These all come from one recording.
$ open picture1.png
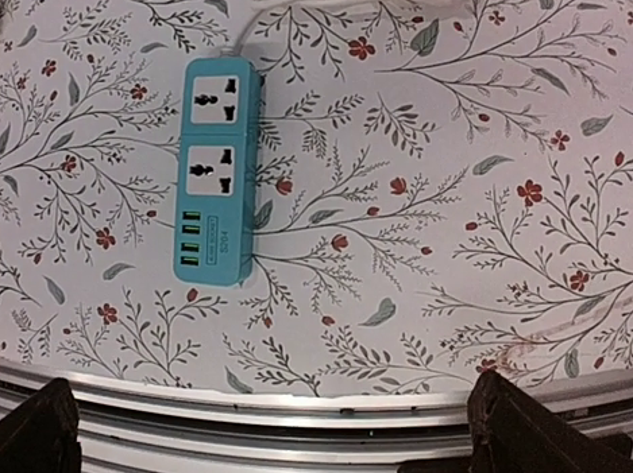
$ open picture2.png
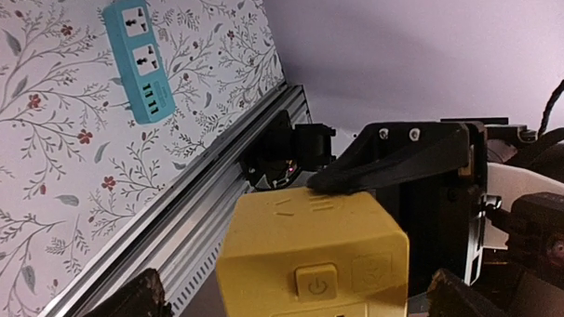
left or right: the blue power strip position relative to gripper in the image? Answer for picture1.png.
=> left
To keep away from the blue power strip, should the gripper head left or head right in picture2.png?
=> right
